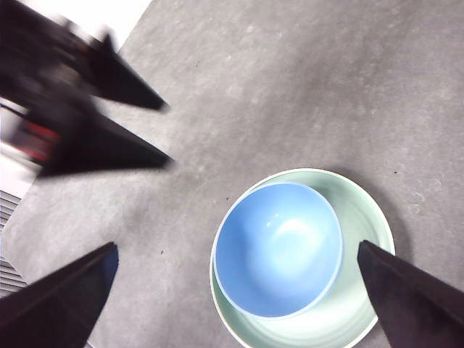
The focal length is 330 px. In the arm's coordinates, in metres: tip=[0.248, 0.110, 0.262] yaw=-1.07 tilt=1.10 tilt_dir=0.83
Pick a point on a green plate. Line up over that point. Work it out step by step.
Green plate: pixel (344, 317)
Going straight down, the gripper lands at: (380, 345)
Error right in the picture ≈ -0.027 m
Error up in the picture ≈ 0.025 m
Picture right, in the arm's axes = (cos(yaw), sin(yaw)) = (cos(-1.07), sin(-1.07)) = (0.480, -0.877)
Picture up, in the arm's axes = (-sin(yaw), cos(yaw)) = (0.877, 0.480)
Move = error right · picture right + error up · picture up = -0.027 · (0.480, -0.877) + 0.025 · (0.877, 0.480) = (0.009, 0.036) m
Goal = tip + move = (0.248, 0.110) + (0.009, 0.036) = (0.257, 0.146) m
Length of the move = √(0.009² + 0.036²) = 0.037 m
Lined up to begin with (within 0.02 m)? 0.037 ≥ 0.02, so no
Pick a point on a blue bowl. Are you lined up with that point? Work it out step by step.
Blue bowl: pixel (278, 260)
Going straight down, the gripper lands at: (380, 345)
Error right in the picture ≈ -0.087 m
Error up in the picture ≈ 0.090 m
Picture right, in the arm's axes = (cos(yaw), sin(yaw)) = (cos(-1.07), sin(-1.07)) = (0.480, -0.877)
Picture up, in the arm's axes = (-sin(yaw), cos(yaw)) = (0.877, 0.480)
Move = error right · picture right + error up · picture up = -0.087 · (0.480, -0.877) + 0.090 · (0.877, 0.480) = (0.037, 0.119) m
Goal = tip + move = (0.248, 0.110) + (0.037, 0.119) = (0.285, 0.229) m
Length of the move = √(0.037² + 0.119²) = 0.125 m
Lined up (within 0.02 m)? 0.125 ≥ 0.02, so no
